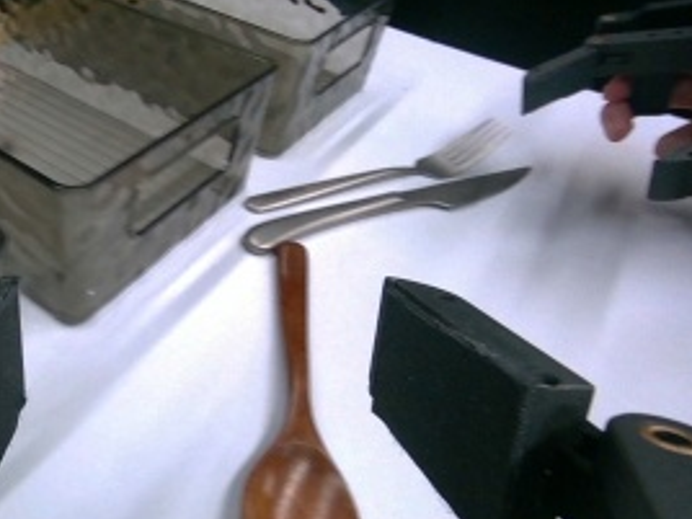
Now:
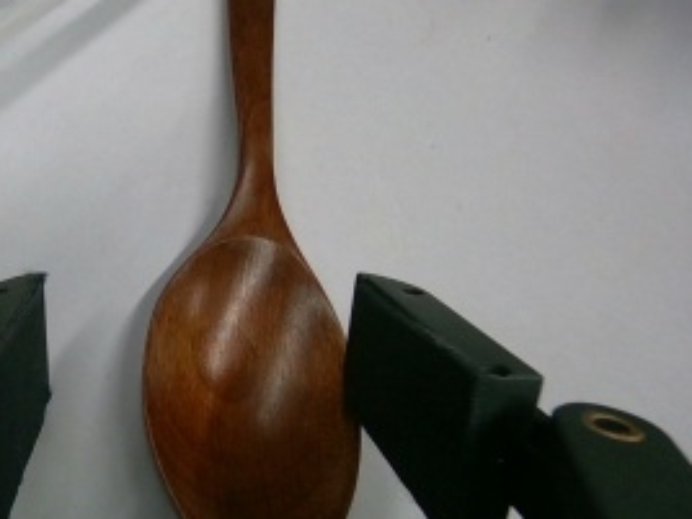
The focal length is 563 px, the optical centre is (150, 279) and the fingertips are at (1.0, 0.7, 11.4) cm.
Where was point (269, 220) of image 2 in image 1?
[308, 432]
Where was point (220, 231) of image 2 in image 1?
[280, 437]
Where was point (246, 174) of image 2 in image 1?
[293, 401]
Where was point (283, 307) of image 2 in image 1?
[319, 485]
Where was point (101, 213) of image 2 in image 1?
[207, 422]
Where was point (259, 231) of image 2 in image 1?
[303, 438]
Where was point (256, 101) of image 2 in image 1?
[297, 352]
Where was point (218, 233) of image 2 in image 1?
[279, 439]
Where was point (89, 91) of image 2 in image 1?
[195, 341]
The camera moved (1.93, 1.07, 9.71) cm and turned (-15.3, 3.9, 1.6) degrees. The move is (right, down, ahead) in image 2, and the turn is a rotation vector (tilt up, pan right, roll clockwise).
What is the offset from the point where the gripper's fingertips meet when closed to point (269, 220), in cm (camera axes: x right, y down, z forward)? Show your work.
Same point in image 1: (308, 432)
Lens distortion: small
Corrected for the turn = (308, 432) rotated by (15.3, -3.9, -1.6) degrees = (265, 273)
Disparity in y = 273 - 220 = 53 px
Pixels from centre = 273 - 279 = -6 px
Depth = (focal length * move down - pixels from centre * move ahead) / disparity = (563 * 1.07 - (-6) * 9.71) / 53 = (602.41 - (-58.26)) / 53 = 660.67 / 53 = 12.5 cm
Right of the camera = (x - centre x) * depth / focal length = (269 - 150) * 12.5 / 563 = 2.6 cm
Down from the camera = (y - centre y) * depth / focal length = (220 - 279) * 12.5 / 563 = -1.3 cm
From the fingertips = (right, down, depth) - fingertips = (2.6, -1.3, 12.5) - (1.0, 0.7, 11.4) = (1.6, -2.0, 1.1) cm
Between the fingers? no
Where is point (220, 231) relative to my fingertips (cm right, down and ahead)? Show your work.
Same point in image 1: (280, 437)
Lens distortion: small
Corrected for the turn = (280, 437) rotated by (15.3, -3.9, -1.6) degrees = (238, 279)
Disparity in y = 279 - 231 = 48 px
Pixels from centre = 279 - 279 = 0 px
Depth = (focal length * move down - pixels from centre * move ahead) / disparity = (563 * 1.07 - 0 * 9.71) / 48 = (602.41 - 0) / 48 = 602.41 / 48 = 12.6 cm
Right of the camera = (x - centre x) * depth / focal length = (220 - 150) * 12.6 / 563 = 1.6 cm
Down from the camera = (y - centre y) * depth / focal length = (231 - 279) * 12.6 / 563 = -1.1 cm
From the fingertips = (right, down, depth) - fingertips = (1.6, -1.1, 12.6) - (1.0, 0.7, 11.4) = (0.6, -1.8, 1.2) cm
Between the fingers? no
